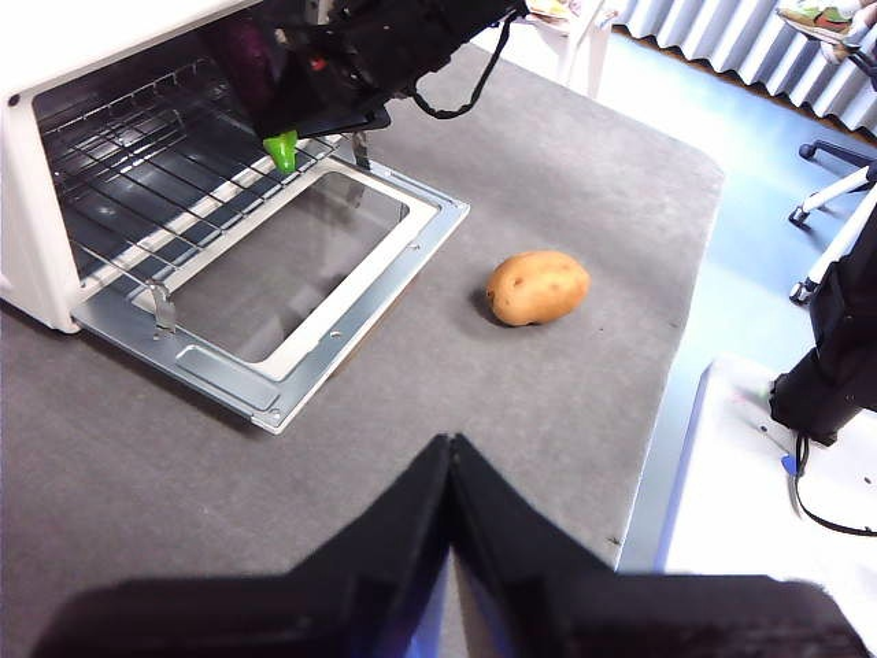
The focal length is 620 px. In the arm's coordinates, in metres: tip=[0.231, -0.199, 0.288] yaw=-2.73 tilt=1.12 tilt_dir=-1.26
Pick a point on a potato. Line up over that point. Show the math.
Potato: pixel (537, 287)
Where the gripper would land: below the picture
Error right in the picture ≈ 0.119 m
Error up in the picture ≈ 0.317 m
Picture right, in the arm's axes = (cos(yaw), sin(yaw)) = (cos(-2.73), sin(-2.73)) = (-0.916, -0.400)
Picture up, in the arm's axes = (-sin(yaw), cos(yaw)) = (0.400, -0.916)
Move = error right × picture right + error up × picture up = 0.119 × (-0.916, -0.400) + 0.317 × (0.400, -0.916) = (0.018, -0.338) m
New position = tip + move = (0.231, -0.199) + (0.018, -0.338) = (0.249, -0.537) m
Distance to move = √(0.018² + (-0.338)²) = 0.338 m
Already lined up (within 0.02 m)? 0.338 ≥ 0.02, so no
